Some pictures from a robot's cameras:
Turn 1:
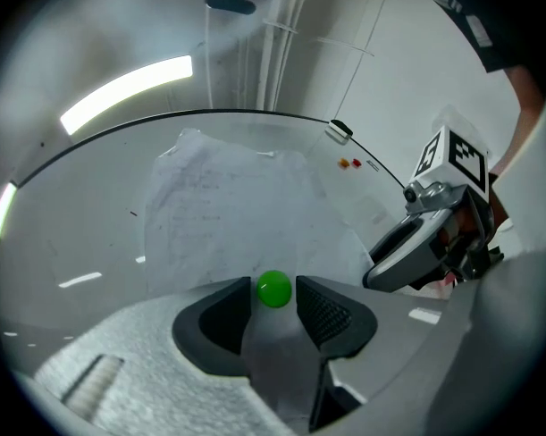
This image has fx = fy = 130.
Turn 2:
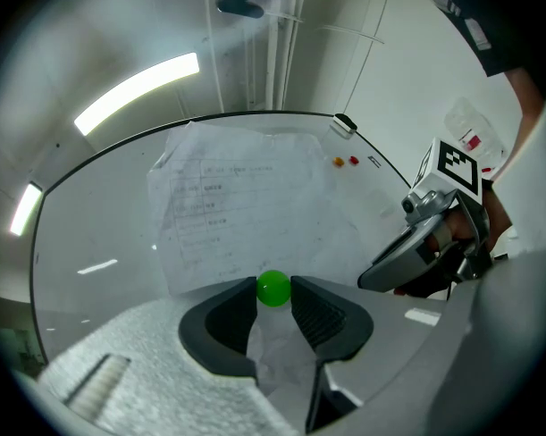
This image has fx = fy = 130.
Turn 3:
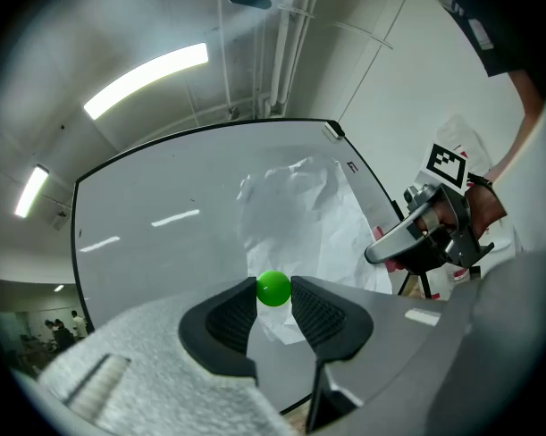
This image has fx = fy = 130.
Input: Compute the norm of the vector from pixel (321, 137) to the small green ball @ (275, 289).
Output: The distance from pixel (321, 137) to the small green ball @ (275, 289) is 26.5 inches.
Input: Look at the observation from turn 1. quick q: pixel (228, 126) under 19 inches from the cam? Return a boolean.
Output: True
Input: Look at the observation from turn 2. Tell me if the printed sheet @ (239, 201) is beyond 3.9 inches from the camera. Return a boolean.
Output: True
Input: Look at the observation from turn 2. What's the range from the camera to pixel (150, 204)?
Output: From the lens, pixel (150, 204) is about 6.4 inches away.
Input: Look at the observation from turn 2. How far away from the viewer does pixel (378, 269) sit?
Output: The range from the camera to pixel (378, 269) is 4.2 inches.
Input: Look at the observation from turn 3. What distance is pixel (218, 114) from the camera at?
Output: The distance from the camera to pixel (218, 114) is 76.6 inches.
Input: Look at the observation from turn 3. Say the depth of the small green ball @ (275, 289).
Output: From the lens, the small green ball @ (275, 289) is about 4.2 inches away.
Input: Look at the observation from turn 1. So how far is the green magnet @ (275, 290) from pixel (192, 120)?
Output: The straight-line distance between the green magnet @ (275, 290) and pixel (192, 120) is 14.2 inches.
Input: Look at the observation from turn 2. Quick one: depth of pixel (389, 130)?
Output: Looking through the camera, pixel (389, 130) is about 35.5 inches away.
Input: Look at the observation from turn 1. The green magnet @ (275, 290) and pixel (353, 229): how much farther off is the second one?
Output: Relative to the camera, pixel (353, 229) is deeper than the green magnet @ (275, 290) by 3.2 inches.
